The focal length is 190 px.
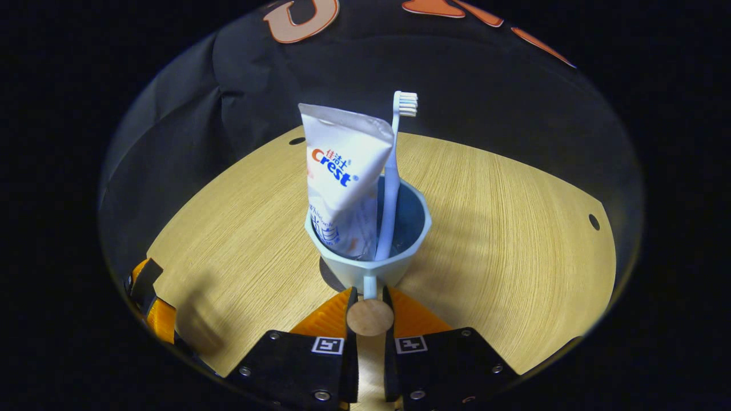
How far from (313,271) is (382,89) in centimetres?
46.8

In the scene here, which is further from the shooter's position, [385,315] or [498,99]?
[498,99]

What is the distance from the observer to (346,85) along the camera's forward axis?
0.371 m

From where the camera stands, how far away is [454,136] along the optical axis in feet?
1.350

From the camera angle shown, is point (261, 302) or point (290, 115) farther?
point (290, 115)

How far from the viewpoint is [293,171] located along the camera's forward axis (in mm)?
423

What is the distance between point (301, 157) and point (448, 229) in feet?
1.392

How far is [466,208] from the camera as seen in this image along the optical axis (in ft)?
0.899

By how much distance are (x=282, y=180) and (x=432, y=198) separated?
1.094 feet

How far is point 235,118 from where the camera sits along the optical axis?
526 millimetres

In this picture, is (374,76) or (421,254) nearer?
(421,254)

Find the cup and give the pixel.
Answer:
(370, 270)

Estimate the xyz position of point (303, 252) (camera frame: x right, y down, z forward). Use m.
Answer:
(-0.093, 0.069, 0.251)

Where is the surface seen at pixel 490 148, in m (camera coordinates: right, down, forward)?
(0.334, -0.191, 0.388)

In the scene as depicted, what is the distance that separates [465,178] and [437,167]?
0.229 feet

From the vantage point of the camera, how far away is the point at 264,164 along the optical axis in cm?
48.8

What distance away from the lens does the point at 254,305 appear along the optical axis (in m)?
0.188

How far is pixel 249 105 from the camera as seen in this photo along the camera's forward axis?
1.635 feet
